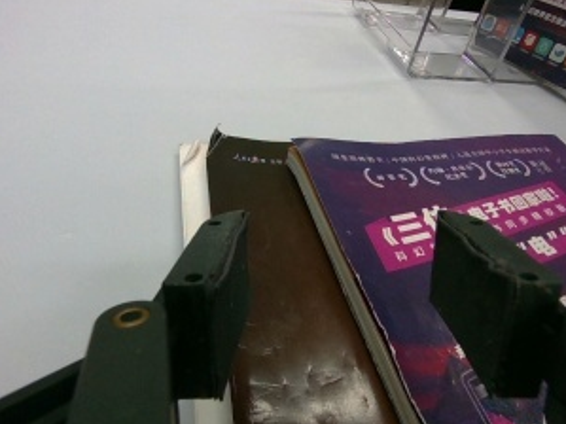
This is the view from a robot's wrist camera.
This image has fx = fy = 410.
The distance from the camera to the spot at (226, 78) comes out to 28.2 cm.
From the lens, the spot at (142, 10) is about 34.2 cm away.
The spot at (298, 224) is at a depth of 18.5 cm.
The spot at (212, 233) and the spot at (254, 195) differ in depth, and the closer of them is the spot at (212, 233).
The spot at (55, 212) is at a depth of 17.8 cm.
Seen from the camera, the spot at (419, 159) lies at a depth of 21.5 cm.
